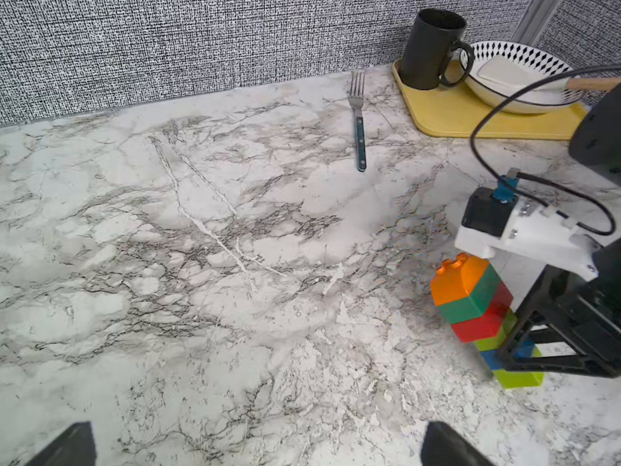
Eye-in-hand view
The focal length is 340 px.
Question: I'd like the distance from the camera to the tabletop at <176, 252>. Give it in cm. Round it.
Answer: 37cm.

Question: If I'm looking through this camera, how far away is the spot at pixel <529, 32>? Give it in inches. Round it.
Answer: 32in.

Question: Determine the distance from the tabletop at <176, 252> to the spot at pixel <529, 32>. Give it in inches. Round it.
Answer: 34in.

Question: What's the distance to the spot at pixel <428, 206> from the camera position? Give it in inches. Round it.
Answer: 19in.

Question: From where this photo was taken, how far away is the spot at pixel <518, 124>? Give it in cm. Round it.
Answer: 62cm.

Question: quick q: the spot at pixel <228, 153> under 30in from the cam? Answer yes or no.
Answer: Yes.

